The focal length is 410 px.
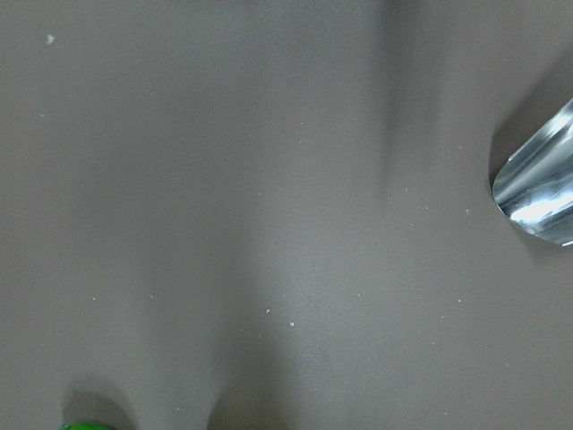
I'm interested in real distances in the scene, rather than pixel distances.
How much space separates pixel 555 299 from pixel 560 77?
0.15m

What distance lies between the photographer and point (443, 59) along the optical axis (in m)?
0.26

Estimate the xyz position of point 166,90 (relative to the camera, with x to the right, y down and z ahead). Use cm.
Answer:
(-7.9, -8.0, 26.9)

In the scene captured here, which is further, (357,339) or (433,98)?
(357,339)

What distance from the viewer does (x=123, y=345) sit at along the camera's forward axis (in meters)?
0.30

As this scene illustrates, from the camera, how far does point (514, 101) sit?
26.6cm

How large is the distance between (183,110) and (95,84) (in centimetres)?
5.9

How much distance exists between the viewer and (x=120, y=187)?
28.0 cm

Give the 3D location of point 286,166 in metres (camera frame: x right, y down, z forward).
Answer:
(-0.001, -0.032, 0.276)

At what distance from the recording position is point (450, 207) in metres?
0.28

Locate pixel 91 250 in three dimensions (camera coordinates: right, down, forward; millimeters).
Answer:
(-136, 26, 288)

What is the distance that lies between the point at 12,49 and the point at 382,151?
0.819ft

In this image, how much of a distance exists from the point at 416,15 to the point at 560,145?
0.396ft

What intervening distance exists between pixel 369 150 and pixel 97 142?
0.18m

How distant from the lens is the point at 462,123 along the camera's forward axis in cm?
26.9

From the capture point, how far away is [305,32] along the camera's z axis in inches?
10.32

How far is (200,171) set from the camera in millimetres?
277

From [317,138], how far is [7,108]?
206 millimetres

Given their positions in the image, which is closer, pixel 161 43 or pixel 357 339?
pixel 161 43

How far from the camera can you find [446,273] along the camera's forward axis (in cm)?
28.5

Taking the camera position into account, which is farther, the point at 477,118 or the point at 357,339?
the point at 357,339
